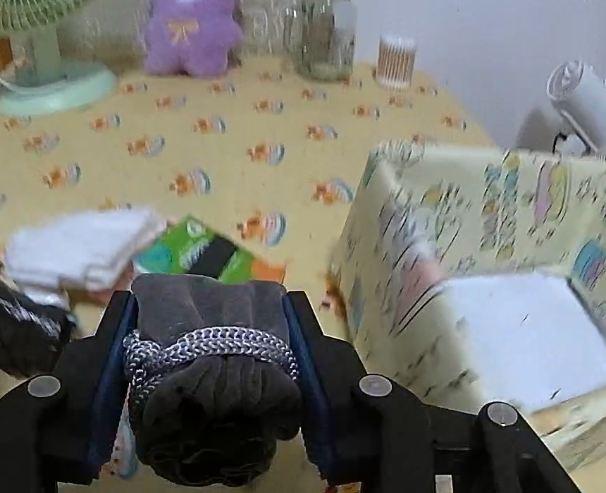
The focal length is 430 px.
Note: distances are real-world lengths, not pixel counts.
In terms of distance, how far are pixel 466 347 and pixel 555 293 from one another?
20.5cm

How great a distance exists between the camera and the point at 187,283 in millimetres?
111

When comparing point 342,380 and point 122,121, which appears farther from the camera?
point 122,121

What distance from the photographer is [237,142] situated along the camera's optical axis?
414 millimetres

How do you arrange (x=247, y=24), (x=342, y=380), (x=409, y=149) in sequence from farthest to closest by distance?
(x=247, y=24), (x=409, y=149), (x=342, y=380)

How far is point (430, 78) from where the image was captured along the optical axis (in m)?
0.66

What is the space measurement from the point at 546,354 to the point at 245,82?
1.588 feet

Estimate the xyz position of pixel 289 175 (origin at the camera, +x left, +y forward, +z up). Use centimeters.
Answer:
(1.1, 37.4, 6.1)

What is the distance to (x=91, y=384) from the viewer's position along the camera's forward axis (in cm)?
7.6

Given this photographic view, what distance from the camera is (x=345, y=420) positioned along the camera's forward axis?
0.252 ft

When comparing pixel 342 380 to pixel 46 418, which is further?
pixel 342 380

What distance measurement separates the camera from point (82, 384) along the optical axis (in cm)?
7.5

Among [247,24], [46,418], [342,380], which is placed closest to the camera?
[46,418]

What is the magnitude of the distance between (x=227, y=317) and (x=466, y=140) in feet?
1.50

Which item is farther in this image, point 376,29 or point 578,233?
point 376,29

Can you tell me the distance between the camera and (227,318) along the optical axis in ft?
0.33

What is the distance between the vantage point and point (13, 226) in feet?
0.91

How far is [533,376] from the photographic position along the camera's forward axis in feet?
0.73

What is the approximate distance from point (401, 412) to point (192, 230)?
0.20m

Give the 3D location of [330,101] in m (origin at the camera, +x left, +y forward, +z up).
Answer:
(-0.039, 0.524, 0.178)

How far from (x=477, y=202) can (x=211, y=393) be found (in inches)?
7.89

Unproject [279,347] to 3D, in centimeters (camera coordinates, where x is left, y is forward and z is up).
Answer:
(0.5, 9.4, -2.2)

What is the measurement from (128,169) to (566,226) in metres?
0.35
